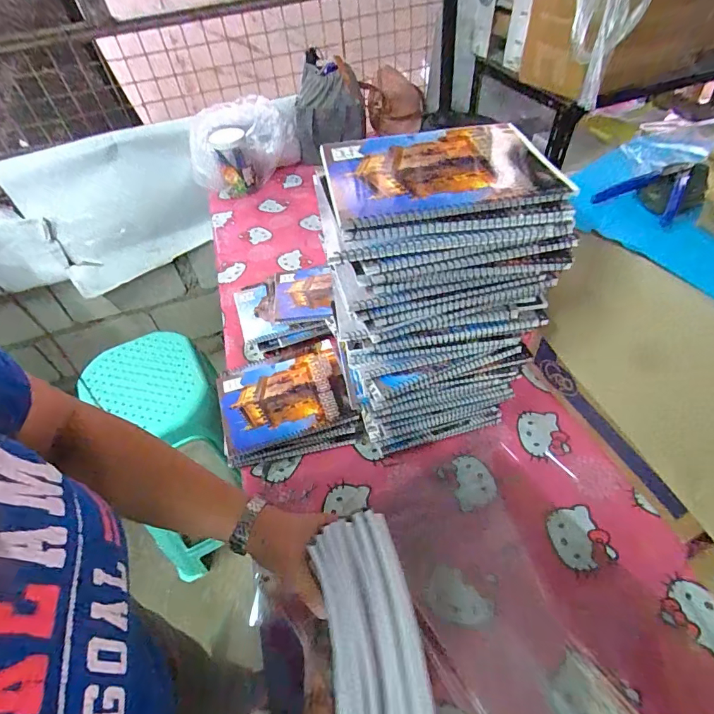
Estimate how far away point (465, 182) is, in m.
0.391
